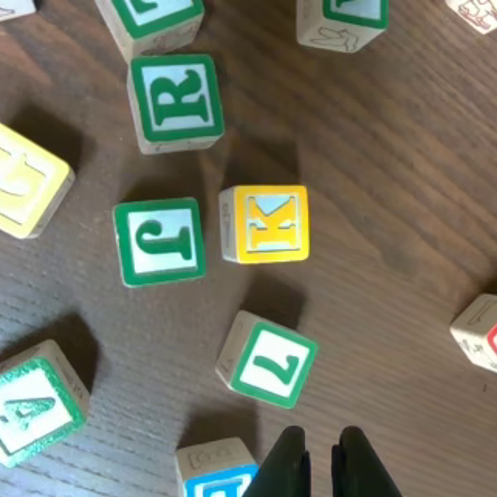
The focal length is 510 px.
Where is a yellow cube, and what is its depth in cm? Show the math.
Location: (263, 209)
Edges: (264, 186), (264, 262)
Size in pixels = 262 − 186 = 76 px
Actual size ≈ 3.0 cm
Depth = focal length × actual size ÷ size in pixels = 510 × 3.0 ÷ 76 = 20.1 cm
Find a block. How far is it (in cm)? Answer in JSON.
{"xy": [6, 180], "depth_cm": 16.4}
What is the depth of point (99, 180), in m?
0.201
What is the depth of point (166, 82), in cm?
18.1
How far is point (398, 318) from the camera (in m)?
0.260
